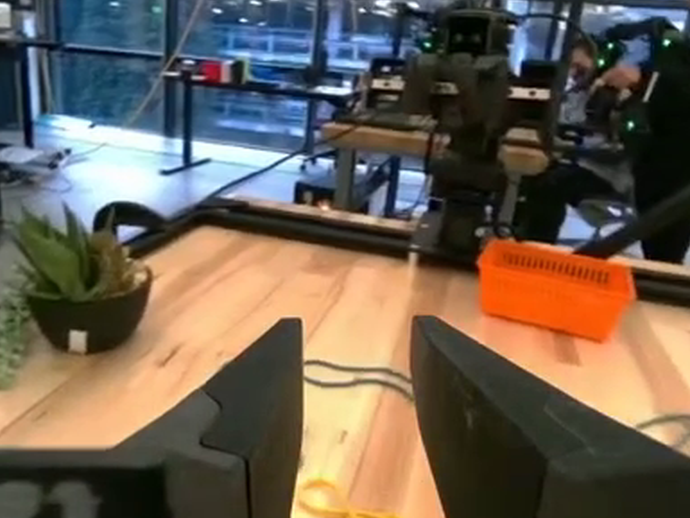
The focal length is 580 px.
Input: What's the length of the vector from pixel (465, 199) to the bin seen at (556, 289)?
Output: 7.8 in.
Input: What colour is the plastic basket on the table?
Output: Bright orange
Input: Looking at this photo, what's the depth of pixel (658, 402)?
Output: 19.9 in.
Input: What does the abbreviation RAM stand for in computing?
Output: Random access memory
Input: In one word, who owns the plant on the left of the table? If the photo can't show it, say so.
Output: Unknown
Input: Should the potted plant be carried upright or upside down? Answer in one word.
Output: Upright
